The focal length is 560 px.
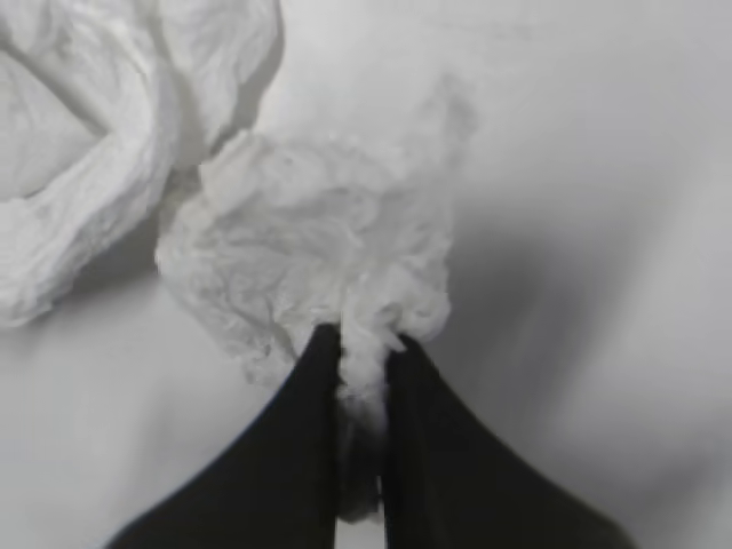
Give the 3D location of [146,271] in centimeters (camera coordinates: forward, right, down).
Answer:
(12.5, -4.9, 0.4)

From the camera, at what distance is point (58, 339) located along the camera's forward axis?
0.129 m

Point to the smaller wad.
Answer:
(309,246)

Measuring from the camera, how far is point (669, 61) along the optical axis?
117 millimetres

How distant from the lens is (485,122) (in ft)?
0.392

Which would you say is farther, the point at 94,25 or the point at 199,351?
the point at 199,351

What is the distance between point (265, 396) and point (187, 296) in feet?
0.116

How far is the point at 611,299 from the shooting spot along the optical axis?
130 millimetres

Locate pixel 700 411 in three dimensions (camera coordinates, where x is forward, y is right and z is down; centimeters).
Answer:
(13.8, 8.1, 3.8)

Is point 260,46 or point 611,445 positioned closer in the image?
point 260,46

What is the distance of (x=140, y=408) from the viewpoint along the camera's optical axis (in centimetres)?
13.4

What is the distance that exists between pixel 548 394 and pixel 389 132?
0.073 meters

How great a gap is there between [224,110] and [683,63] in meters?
0.094

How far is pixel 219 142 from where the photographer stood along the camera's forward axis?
0.111m

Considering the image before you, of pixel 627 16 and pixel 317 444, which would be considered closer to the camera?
pixel 317 444

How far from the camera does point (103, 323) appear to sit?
5.04 inches

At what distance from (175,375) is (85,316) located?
0.079 feet

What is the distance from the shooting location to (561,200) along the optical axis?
12.4 cm
